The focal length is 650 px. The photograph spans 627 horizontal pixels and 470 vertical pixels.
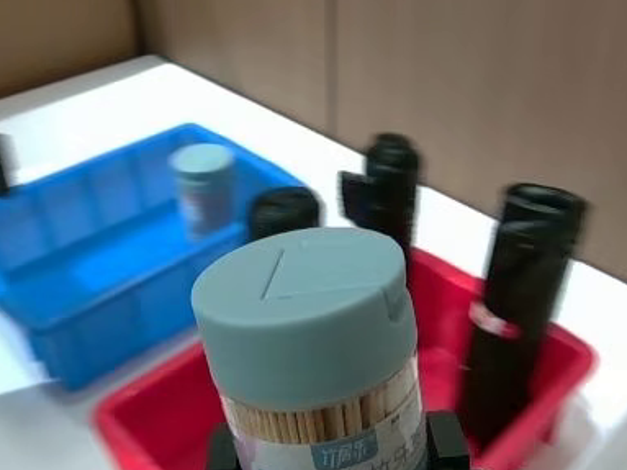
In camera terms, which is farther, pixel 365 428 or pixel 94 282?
pixel 94 282

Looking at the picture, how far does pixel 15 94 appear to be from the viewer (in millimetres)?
853

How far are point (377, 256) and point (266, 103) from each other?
0.69 m

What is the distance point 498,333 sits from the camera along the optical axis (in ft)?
1.19

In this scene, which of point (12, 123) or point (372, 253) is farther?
point (12, 123)

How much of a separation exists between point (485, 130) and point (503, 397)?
27.7cm

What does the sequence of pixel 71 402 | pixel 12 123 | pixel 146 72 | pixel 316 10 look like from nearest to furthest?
pixel 71 402
pixel 316 10
pixel 12 123
pixel 146 72

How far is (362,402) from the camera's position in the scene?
12.7cm

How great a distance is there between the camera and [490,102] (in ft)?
1.83

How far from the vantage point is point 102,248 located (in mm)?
576

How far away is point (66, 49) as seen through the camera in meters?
0.88

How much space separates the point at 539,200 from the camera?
33.7 cm

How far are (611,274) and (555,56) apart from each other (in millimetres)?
190

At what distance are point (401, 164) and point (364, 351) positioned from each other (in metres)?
0.27

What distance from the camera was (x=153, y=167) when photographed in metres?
0.60

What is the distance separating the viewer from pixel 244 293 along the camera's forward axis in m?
0.13

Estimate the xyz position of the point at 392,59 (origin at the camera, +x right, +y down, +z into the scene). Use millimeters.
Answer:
(76, -169, 621)

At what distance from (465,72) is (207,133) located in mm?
240

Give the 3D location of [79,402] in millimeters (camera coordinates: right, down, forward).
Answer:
(-160, 114, 440)

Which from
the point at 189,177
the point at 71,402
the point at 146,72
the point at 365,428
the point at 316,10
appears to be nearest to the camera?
the point at 365,428

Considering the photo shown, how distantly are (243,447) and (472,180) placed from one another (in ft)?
1.67

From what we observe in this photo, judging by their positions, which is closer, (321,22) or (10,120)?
(321,22)

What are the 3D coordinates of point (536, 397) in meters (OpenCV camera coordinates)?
(0.137, 0.100, 0.392)
